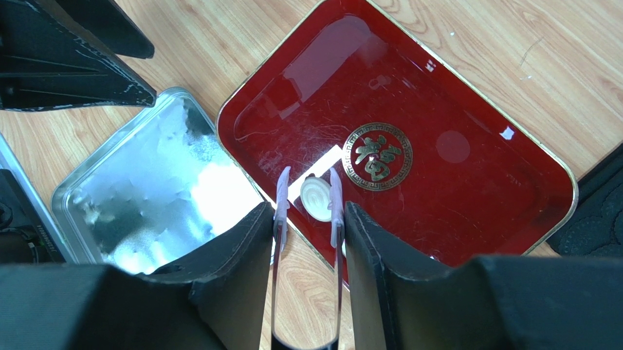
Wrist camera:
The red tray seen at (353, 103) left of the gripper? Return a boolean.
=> False
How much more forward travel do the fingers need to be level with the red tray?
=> Approximately 12.8 cm.
